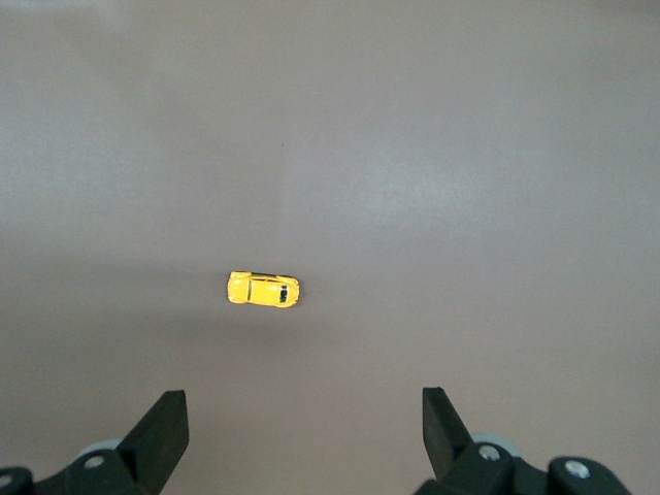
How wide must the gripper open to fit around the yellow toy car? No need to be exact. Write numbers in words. Forty-three millimetres
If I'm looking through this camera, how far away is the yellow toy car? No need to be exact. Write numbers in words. Five hundred sixty-nine millimetres
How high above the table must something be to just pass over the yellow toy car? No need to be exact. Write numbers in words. Forty-six millimetres
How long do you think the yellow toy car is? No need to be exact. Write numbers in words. One hundred three millimetres
